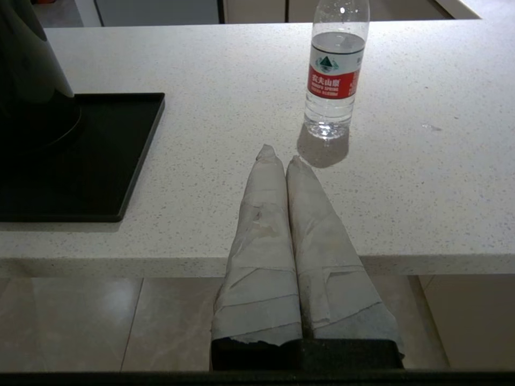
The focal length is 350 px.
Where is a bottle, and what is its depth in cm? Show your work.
Location: (328, 124)
Edges: (309, 65), (359, 71)
Apparent span = sqrt((359 - 309)^2 + (71 - 65)^2) = 50 px
Real span ≈ 5.8 cm
Distance from the camera = focal length * real span / apparent span = 350 * 5.8 / 50 = 40.6 cm
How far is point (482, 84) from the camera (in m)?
0.550
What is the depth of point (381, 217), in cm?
36.7
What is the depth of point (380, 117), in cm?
49.0
